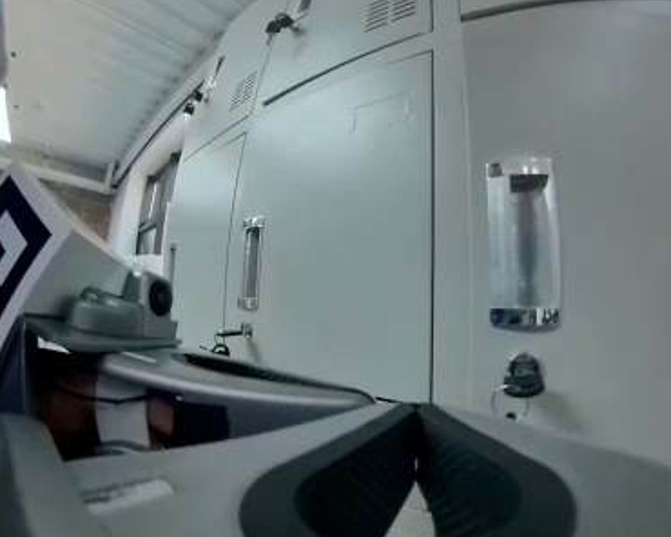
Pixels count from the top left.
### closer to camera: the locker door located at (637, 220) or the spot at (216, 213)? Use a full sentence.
Comparing the locker door located at (637, 220) and the spot at (216, 213), the smaller distance from the camera belongs to the locker door located at (637, 220).

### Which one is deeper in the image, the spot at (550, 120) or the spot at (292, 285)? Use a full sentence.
Between the spot at (292, 285) and the spot at (550, 120), the greater distance from the camera belongs to the spot at (292, 285).

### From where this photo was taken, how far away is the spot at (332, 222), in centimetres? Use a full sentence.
Relative to the camera, the spot at (332, 222) sits at a depth of 26.1 centimeters.

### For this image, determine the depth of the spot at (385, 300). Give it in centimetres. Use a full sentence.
As far as I can tell, the spot at (385, 300) is 21.7 centimeters from the camera.

